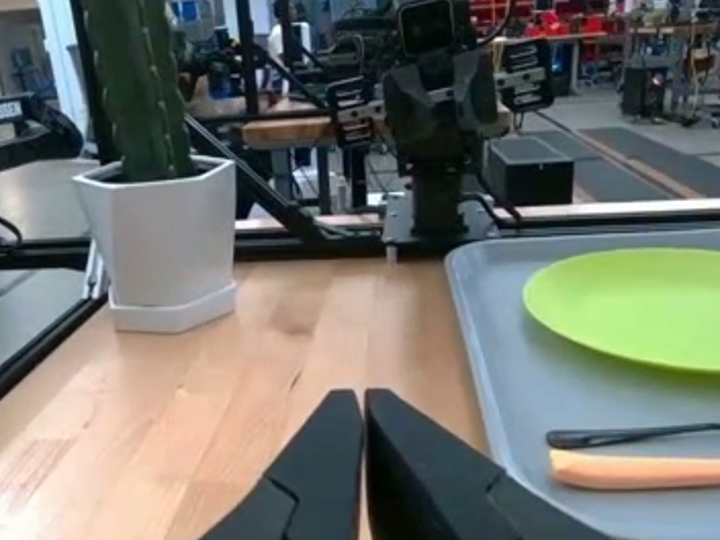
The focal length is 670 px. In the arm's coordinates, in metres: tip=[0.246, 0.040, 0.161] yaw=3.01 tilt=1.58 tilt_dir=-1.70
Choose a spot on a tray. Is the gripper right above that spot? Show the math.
Tray: at (510, 352)
Where the gripper would land: below the image
Gap right in the image ≈ 0.131 m
Gap up in the image ≈ 0.360 m
Image right, in the arm's axes = (cos(yaw), sin(yaw)) = (cos(3.01), sin(3.01)) = (-0.991, 0.131)
Image up, in the arm's axes = (-sin(yaw), cos(yaw)) = (-0.131, -0.991)
Move = gap right × image right + gap up × image up = 0.131 × (-0.991, 0.131) + 0.360 × (-0.131, -0.991) = (-0.177, -0.340) m
Target = tip + move = (0.246, 0.040) + (-0.177, -0.340) = (0.069, -0.300) m
Length of the move = √((-0.177)² + (-0.340)²) = 0.383 m
Lined up (within 0.02 m)? 0.383 ≥ 0.02, so no
